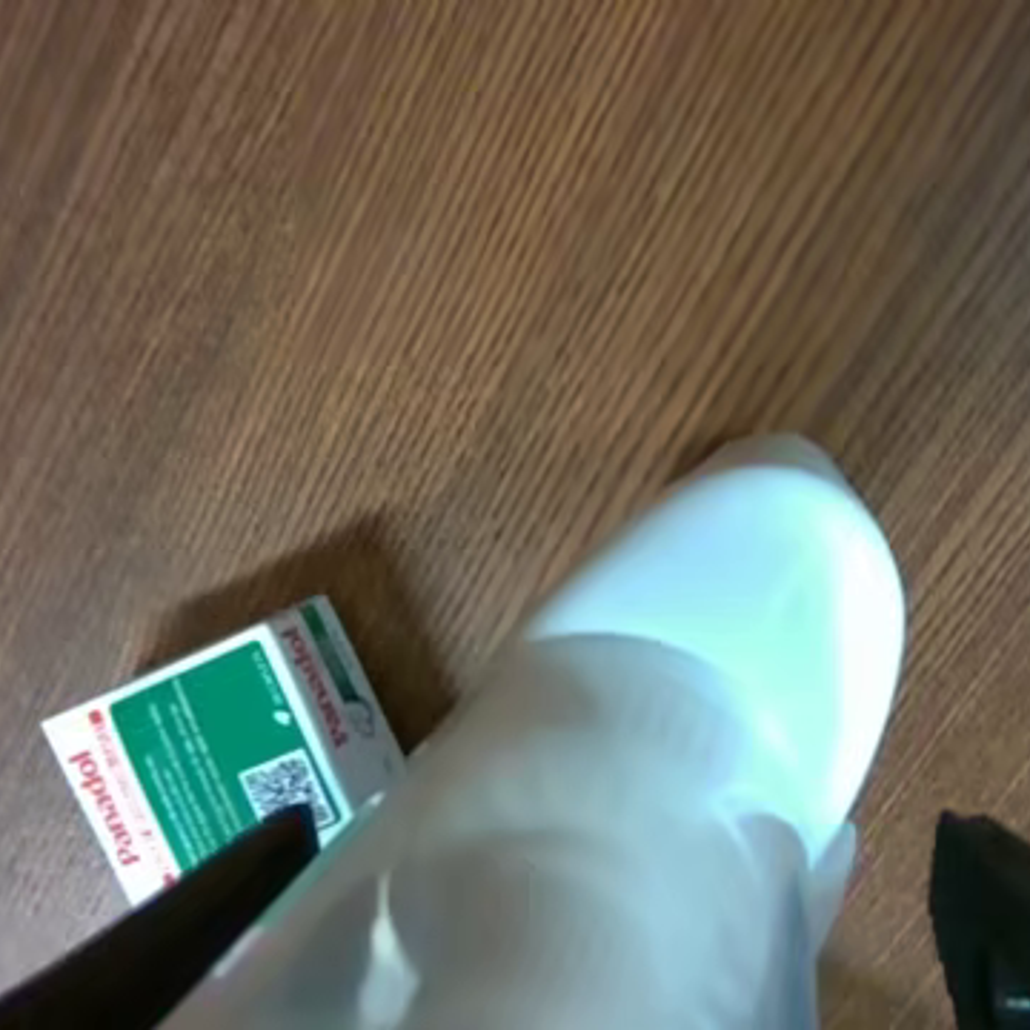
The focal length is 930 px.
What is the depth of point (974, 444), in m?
0.160
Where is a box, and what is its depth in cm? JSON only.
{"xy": [238, 733], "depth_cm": 15.7}
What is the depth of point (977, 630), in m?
0.164
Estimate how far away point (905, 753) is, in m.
0.168
